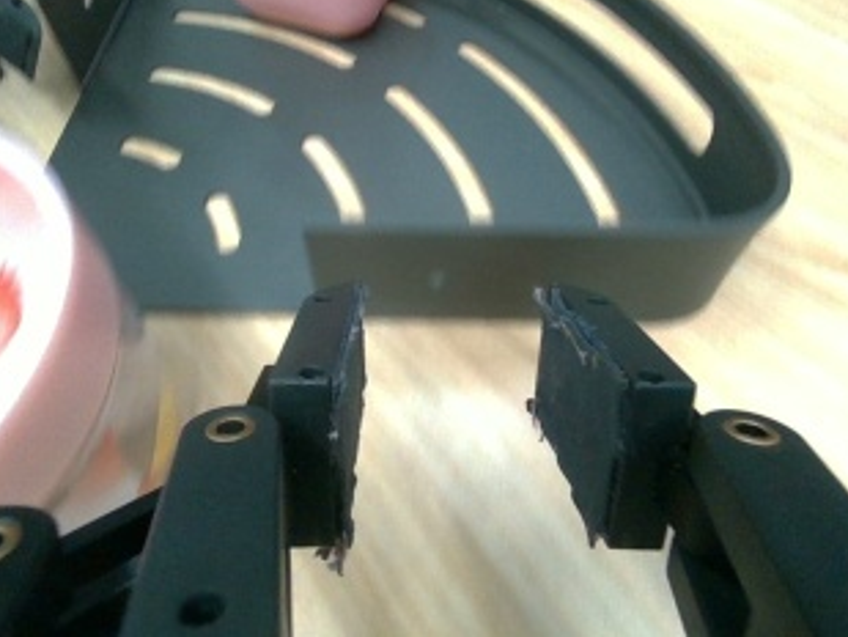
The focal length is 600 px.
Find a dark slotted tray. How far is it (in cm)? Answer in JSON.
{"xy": [393, 97], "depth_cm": 22.3}
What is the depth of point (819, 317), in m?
0.171
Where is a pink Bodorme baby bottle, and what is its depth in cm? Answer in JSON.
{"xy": [333, 6], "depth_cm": 22.3}
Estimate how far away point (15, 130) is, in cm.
21.7
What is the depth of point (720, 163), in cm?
17.6
